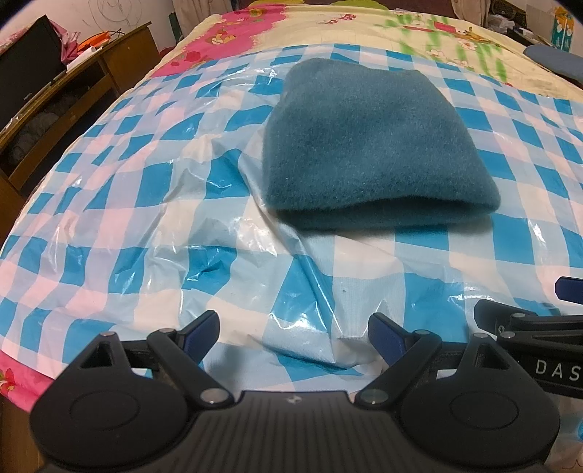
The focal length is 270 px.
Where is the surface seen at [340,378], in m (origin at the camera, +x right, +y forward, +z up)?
(0.030, 0.158, -0.080)

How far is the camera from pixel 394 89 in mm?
238

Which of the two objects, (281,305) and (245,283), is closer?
(281,305)

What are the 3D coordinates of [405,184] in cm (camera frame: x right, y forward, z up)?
(8.6, 19.3, 5.4)

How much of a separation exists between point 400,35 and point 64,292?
843mm

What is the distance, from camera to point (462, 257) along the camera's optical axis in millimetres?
218

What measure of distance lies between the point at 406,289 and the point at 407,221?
0.246ft

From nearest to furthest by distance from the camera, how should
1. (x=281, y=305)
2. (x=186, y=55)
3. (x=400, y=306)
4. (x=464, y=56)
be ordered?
(x=400, y=306), (x=281, y=305), (x=464, y=56), (x=186, y=55)

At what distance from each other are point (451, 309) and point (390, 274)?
0.181 feet

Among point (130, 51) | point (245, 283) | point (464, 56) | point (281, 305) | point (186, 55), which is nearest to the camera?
point (281, 305)

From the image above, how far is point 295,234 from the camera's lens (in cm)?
20.5

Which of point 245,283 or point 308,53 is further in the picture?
point 308,53

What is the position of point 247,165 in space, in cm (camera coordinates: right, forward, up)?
(-4.4, 24.6, 8.4)

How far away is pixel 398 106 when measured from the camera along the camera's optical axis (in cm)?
22.6

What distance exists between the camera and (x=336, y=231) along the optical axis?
0.763 feet

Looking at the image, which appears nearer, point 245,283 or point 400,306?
point 400,306

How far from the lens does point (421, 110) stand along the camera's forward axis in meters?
0.22

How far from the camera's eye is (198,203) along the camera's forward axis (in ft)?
0.86

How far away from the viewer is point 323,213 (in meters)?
0.22

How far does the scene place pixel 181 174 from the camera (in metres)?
0.28

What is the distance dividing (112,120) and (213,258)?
50.1 cm

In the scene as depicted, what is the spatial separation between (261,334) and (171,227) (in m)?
0.15

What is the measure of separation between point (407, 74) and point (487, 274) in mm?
279
